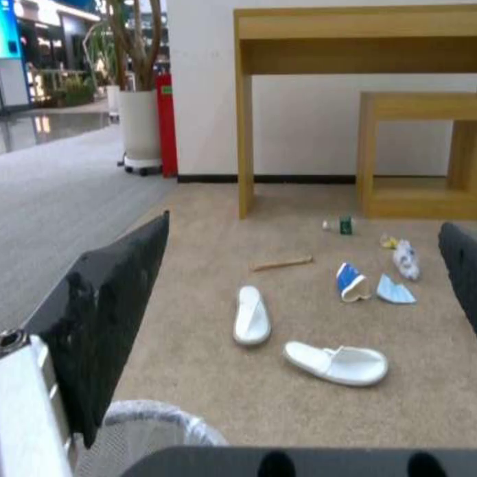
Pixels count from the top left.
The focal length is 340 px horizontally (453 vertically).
How far is the white slipper near (x=349, y=366) from me, looking through this camera? No need to be exact. Don't use digits.
=> Seventy-nine centimetres
Please estimate the real-world length of the white slipper near (x=349, y=366), taking its longest visible dimension. No need to be exact. Don't use digits.
=> Twenty-four centimetres
